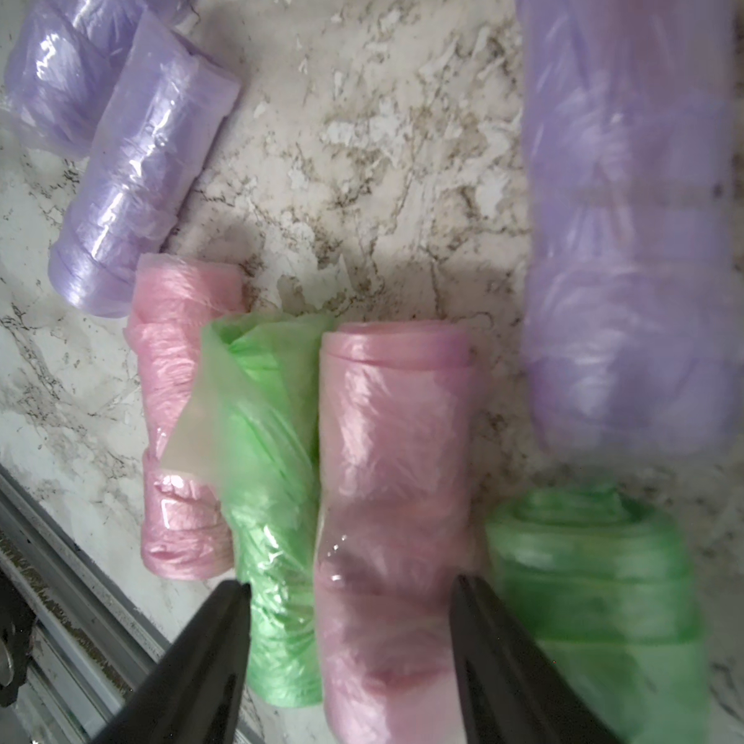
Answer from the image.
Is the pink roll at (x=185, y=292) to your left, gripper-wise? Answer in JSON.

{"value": true}

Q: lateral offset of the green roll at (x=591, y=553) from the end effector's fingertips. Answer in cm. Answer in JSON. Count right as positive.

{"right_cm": 4.9}

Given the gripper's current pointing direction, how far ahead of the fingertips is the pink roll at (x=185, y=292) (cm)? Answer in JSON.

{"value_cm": 7.0}

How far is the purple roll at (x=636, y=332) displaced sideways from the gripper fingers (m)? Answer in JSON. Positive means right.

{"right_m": 0.050}

